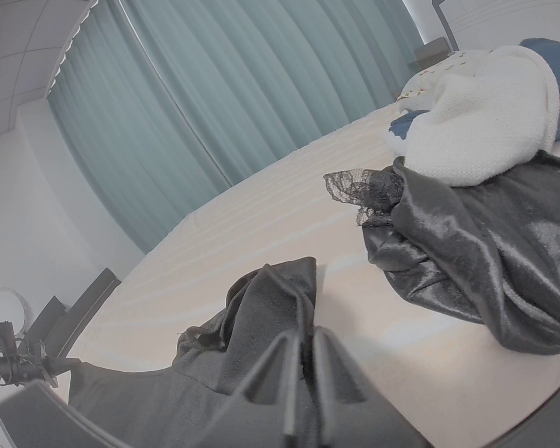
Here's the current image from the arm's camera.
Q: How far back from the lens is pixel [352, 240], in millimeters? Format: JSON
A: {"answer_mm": 173}
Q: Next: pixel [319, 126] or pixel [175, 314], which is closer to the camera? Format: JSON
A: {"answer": "pixel [175, 314]"}
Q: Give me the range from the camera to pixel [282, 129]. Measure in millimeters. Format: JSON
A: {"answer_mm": 1263}
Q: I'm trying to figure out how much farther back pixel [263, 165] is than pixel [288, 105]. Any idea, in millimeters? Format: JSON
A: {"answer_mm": 234}
